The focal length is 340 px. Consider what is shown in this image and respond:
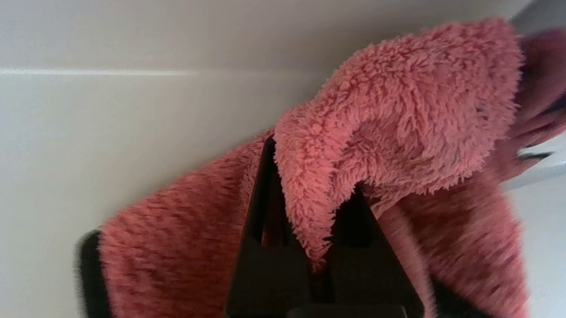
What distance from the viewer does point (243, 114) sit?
0.557ft

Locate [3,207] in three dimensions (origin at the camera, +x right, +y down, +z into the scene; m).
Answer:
(-0.119, 0.021, 0.139)

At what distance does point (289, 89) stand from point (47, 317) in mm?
146

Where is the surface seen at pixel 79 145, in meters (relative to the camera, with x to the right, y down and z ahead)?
(-0.094, -0.006, 0.153)

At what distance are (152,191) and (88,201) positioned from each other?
0.092 ft

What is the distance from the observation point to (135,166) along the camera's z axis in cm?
15.5

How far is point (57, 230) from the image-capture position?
140 mm

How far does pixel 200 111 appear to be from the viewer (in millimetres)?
168

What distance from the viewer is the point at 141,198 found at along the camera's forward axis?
0.149m

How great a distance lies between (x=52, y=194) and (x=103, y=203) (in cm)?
2.2

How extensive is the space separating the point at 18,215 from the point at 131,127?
0.060m

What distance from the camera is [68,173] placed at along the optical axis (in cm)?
14.8

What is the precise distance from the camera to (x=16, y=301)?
13.1cm

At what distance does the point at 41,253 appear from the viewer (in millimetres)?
136

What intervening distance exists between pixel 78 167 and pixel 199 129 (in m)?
0.057

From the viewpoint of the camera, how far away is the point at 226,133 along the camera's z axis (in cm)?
16.6

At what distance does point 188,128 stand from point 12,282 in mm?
96

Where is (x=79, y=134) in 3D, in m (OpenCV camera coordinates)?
(-0.095, -0.011, 0.155)
